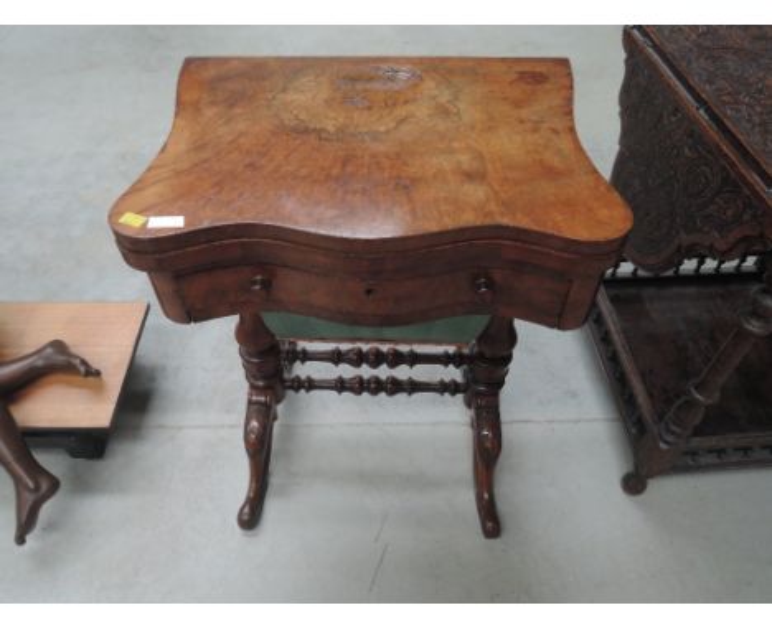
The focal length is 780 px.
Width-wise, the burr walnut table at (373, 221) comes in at 60.1 cm.
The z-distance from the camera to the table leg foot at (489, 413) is 124.9 cm.
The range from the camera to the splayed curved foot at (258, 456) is 126.7 cm.
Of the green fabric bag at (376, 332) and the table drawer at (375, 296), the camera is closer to the table drawer.
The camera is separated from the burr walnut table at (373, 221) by 85.7 cm.
